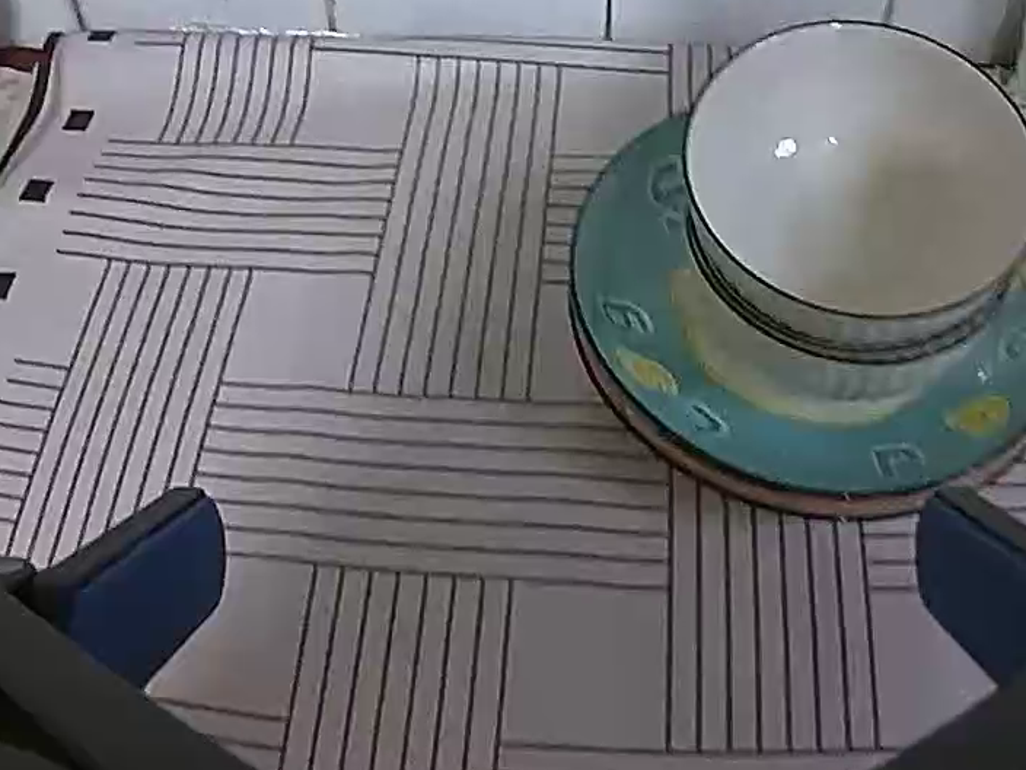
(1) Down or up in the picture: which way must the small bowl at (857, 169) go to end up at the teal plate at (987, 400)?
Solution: down
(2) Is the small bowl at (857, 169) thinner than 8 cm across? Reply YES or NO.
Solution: NO.
